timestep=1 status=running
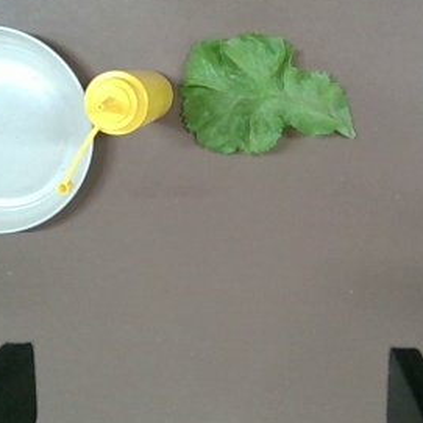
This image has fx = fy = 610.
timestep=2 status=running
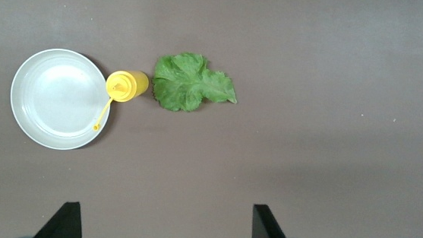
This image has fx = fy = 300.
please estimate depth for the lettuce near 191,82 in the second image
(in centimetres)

I'd estimate 56.0 centimetres.

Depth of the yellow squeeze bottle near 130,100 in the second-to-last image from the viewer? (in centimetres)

Close to 43.1 centimetres.

